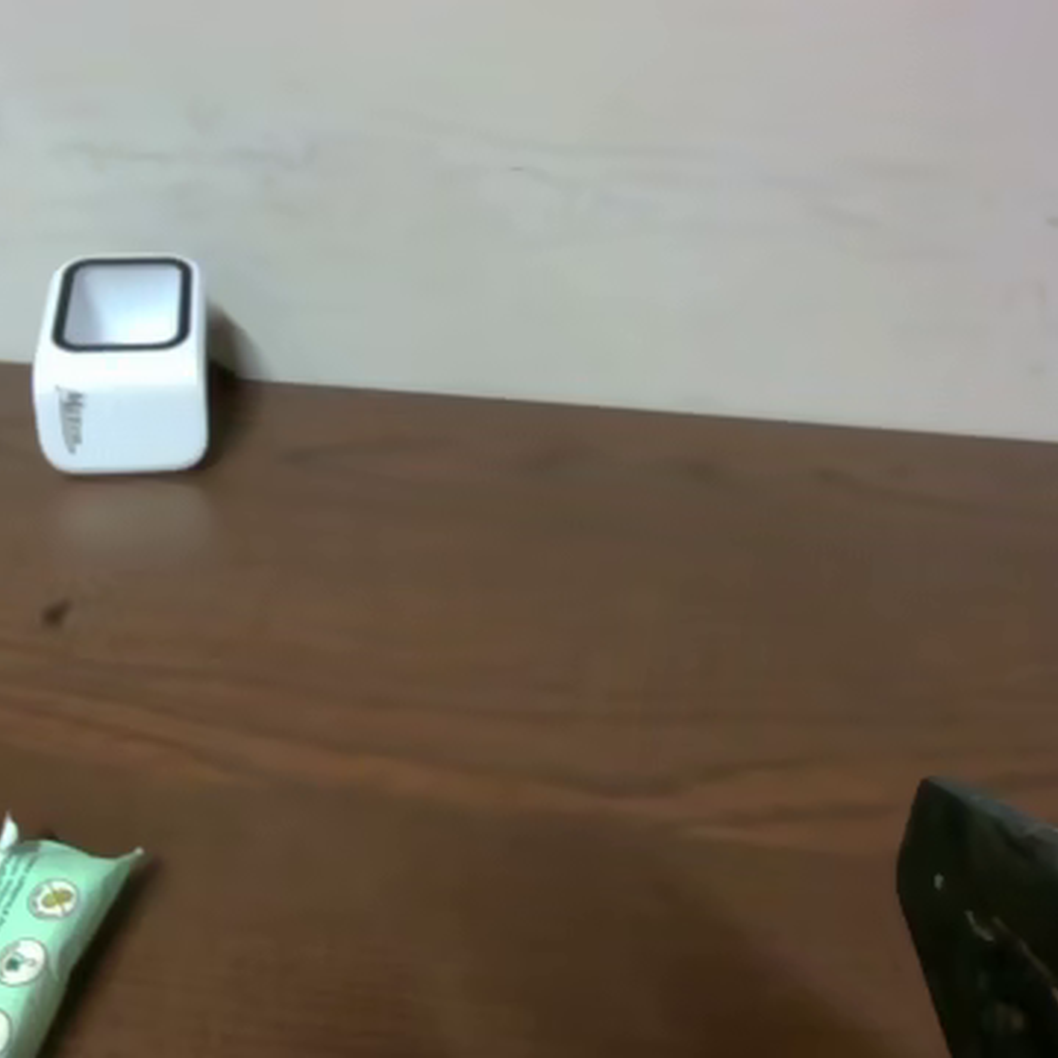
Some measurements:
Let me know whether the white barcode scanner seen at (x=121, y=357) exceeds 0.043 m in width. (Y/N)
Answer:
Y
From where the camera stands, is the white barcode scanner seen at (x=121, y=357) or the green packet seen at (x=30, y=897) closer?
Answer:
The green packet
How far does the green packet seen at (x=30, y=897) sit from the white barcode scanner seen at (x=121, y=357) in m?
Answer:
0.304 m
